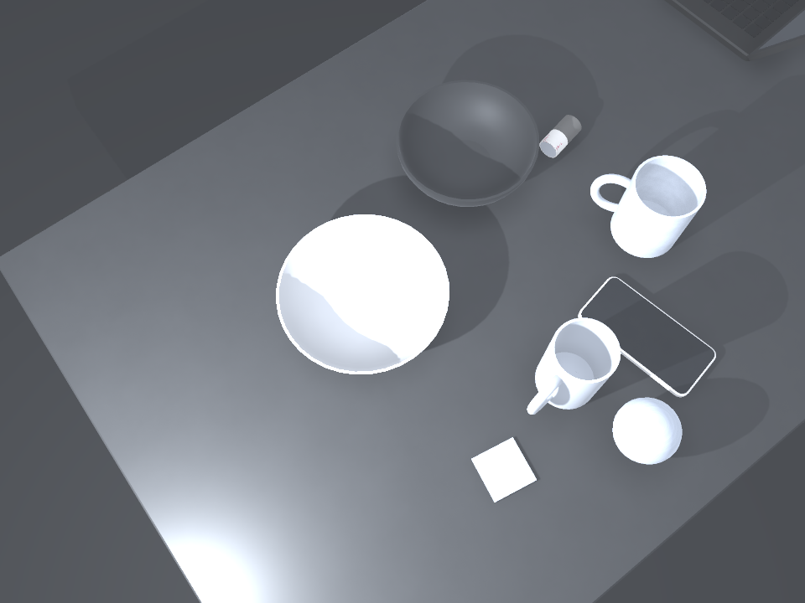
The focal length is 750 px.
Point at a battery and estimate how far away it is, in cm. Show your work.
Pixel: (560, 136)
Endpoints: (544, 153), (576, 119)
Size in pixels = √((576 − 544)² + (153 − 119)²) = 47 px
Real size ≈ 5.6 cm
Depth = focal length × real size / size in pixels = 750 × 5.6 / 47 = 89.4 cm
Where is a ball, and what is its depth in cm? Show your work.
Pixel: (646, 430)
Endpoints: (613, 431), (681, 431)
Size in pixels = 681 − 613 = 68 px
Real size ≈ 6.4 cm
Depth = focal length × real size / size in pixels = 750 × 6.4 / 68 = 70.6 cm
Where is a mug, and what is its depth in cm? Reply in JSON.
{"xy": [581, 359], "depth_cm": 81.7}
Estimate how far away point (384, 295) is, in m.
0.85
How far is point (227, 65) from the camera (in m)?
1.92
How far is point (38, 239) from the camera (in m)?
0.88
